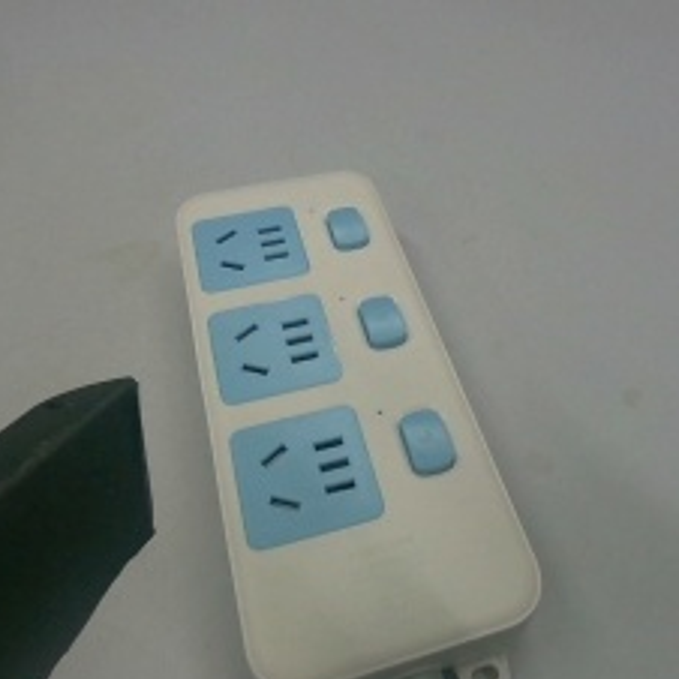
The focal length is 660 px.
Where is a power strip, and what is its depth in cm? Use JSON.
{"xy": [386, 566], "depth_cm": 15.3}
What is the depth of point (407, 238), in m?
0.258
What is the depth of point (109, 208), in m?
0.262
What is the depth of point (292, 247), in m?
0.212
